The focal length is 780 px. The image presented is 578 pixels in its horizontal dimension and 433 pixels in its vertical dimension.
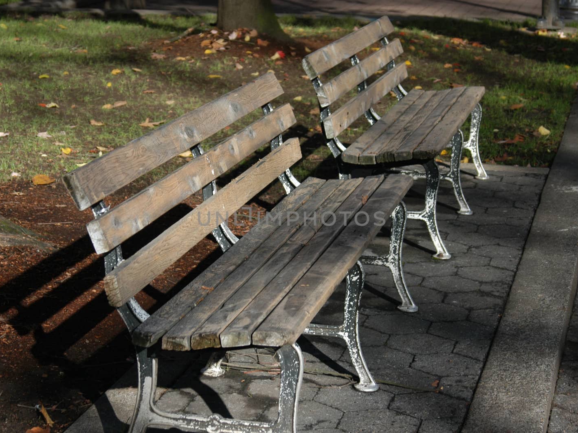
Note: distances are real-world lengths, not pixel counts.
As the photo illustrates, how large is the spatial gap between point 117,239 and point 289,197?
1.33 meters

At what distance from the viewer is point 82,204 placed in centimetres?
250

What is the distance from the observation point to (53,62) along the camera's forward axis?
8.59 meters

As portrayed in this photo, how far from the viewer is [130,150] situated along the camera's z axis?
2.83 m

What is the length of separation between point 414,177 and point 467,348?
186cm

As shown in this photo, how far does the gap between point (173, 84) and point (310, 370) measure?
5071mm

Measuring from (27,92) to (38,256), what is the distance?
11.9 ft

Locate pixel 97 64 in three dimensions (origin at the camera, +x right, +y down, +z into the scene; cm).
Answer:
(-209, -166, 858)

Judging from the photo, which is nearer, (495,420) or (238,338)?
(238,338)

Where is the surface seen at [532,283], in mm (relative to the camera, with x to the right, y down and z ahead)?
(1250, 343, 4018)

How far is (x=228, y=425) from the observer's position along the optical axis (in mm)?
2551

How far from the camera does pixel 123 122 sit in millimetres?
6767

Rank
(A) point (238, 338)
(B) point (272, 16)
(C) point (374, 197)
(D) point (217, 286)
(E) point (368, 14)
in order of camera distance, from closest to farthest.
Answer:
(A) point (238, 338) → (D) point (217, 286) → (C) point (374, 197) → (B) point (272, 16) → (E) point (368, 14)

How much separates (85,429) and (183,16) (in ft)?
31.7

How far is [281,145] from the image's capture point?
13.0 feet

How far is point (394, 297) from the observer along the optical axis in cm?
413

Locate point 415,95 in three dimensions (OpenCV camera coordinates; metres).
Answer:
(0.93, -0.89, 5.74)

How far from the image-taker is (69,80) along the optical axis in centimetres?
790

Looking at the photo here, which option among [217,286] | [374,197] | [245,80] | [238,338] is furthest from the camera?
[245,80]

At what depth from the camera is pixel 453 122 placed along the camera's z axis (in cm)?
475

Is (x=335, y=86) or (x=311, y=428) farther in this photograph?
(x=335, y=86)

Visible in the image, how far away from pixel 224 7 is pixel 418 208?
499 centimetres

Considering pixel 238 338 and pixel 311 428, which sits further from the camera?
pixel 311 428
